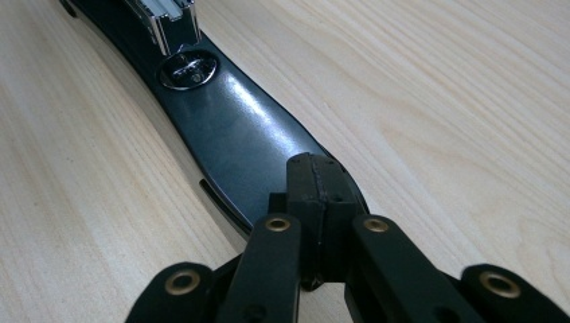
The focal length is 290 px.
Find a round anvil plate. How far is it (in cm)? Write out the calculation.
Location: (188, 69)
Endpoints: (160, 69), (217, 69)
Size in the image = 217 - 160 = 57 px
Real size ≈ 2.6 cm
Distance from the camera = focal length × real size / size in the image = 290 × 2.6 / 57 = 13.2 cm
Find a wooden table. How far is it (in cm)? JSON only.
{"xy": [429, 101], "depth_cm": 16.0}
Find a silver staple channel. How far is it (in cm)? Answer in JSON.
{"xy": [168, 20], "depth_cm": 11.1}
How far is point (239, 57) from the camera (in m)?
0.162
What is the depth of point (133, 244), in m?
0.115
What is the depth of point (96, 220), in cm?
11.8
